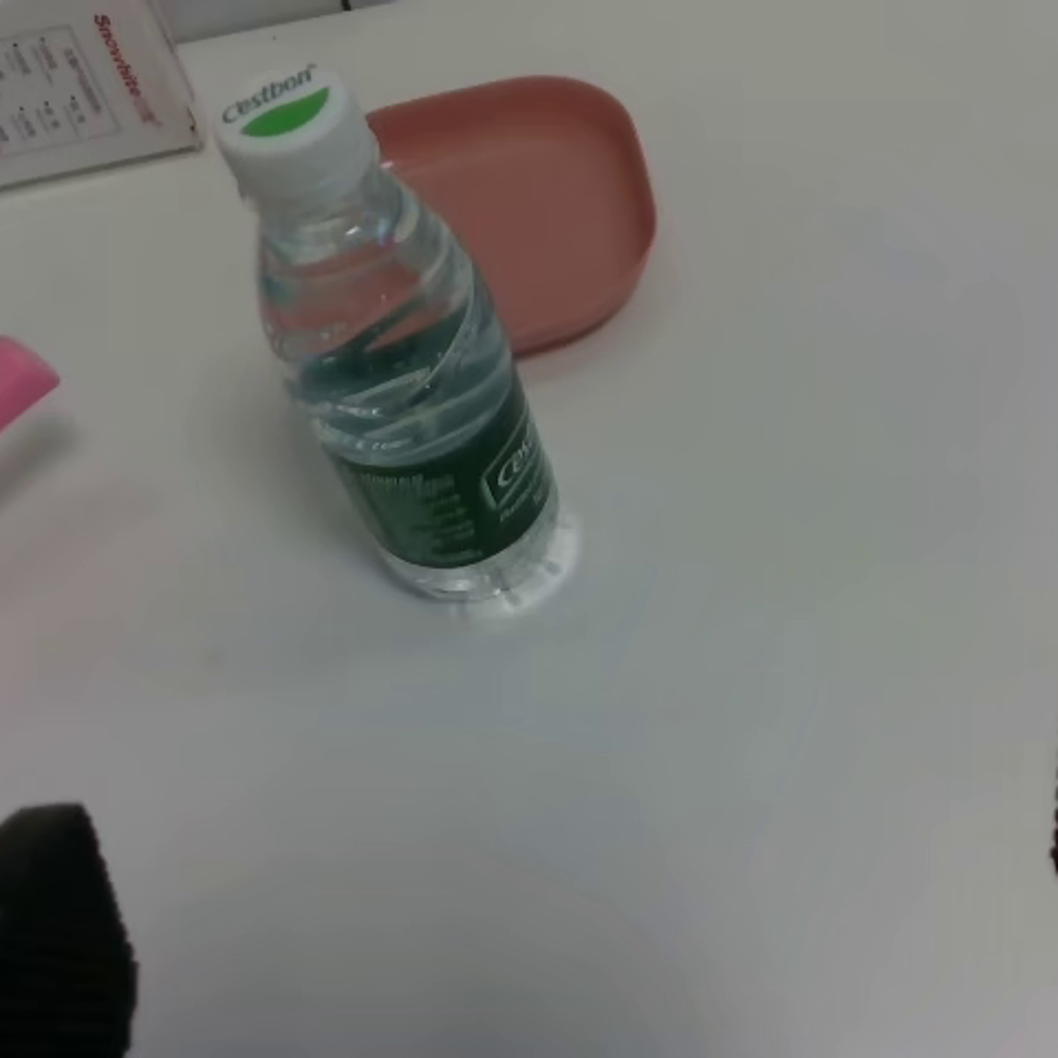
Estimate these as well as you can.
Prompt: Planning a pinch grasp on the bottle: how wide is it in cm? Format: JSON
Response: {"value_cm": 5.2}

Prompt: Which is closer to the camera if you compare the bottle and the pink plate? Format: JSON
Response: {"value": "bottle"}

